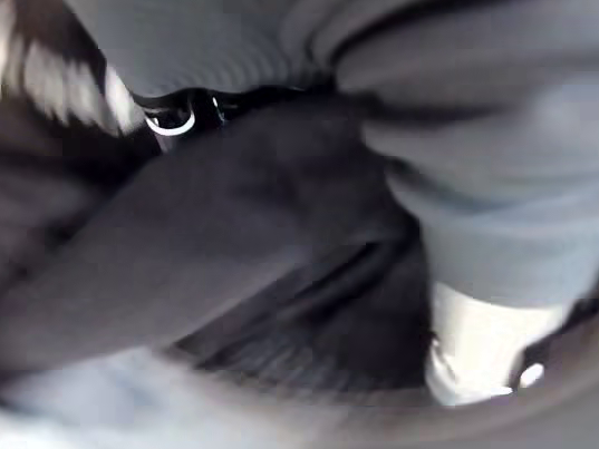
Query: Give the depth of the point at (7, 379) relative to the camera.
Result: roughly 10.5cm
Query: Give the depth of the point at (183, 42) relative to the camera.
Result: roughly 6.2cm
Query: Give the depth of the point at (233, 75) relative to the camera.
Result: roughly 6.4cm
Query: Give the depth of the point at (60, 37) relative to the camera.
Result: roughly 12.5cm
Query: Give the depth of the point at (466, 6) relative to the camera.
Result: roughly 3.7cm
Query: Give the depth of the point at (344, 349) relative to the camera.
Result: roughly 10.1cm
